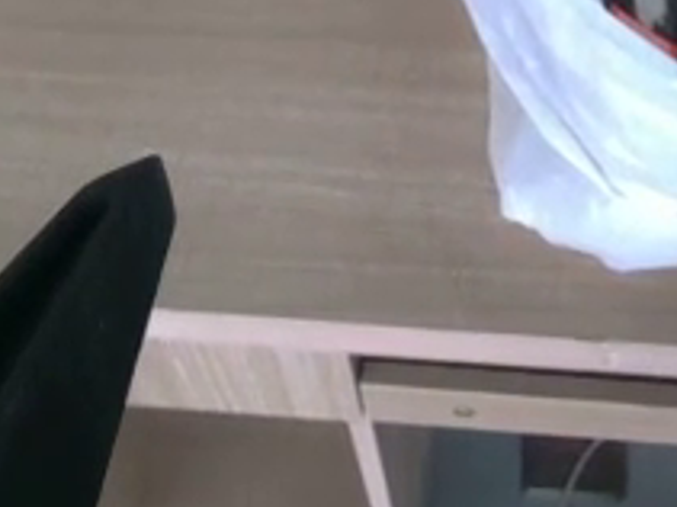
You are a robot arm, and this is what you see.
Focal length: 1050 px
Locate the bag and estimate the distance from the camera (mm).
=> [656, 117], 343 mm
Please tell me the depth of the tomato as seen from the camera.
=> No tomato in view, so I can't say.
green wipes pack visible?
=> no
